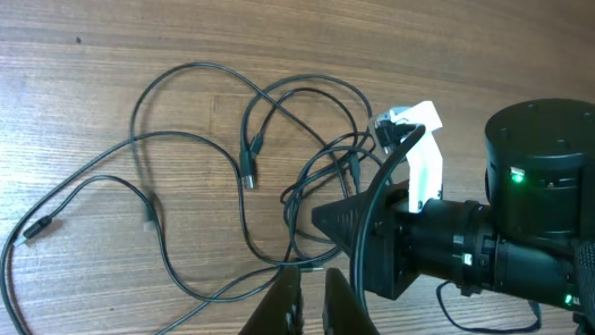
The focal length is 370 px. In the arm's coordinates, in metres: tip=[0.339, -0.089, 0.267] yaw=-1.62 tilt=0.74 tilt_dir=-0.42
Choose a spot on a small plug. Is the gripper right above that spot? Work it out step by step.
Small plug: at (35, 228)
Going straight down, the gripper lands at: (223, 249)
Offset right in the picture ~ -0.156 m
Offset up in the picture ~ 0.016 m
Picture right, in the arm's axes = (cos(yaw), sin(yaw)) = (cos(-1.62), sin(-1.62)) = (-0.049, -0.999)
Picture up, in the arm's axes = (-sin(yaw), cos(yaw)) = (0.999, -0.049)
Move = offset right * picture right + offset up * picture up = -0.156 * (-0.049, -0.999) + 0.016 * (0.999, -0.049) = (0.024, 0.155) m
New position = tip + move = (0.339, -0.089) + (0.024, 0.155) = (0.363, 0.066) m
Distance to move = sqrt(0.024**2 + 0.155**2) = 0.157 m
Lined up (within 0.02 m)? 0.157 >= 0.02, so no
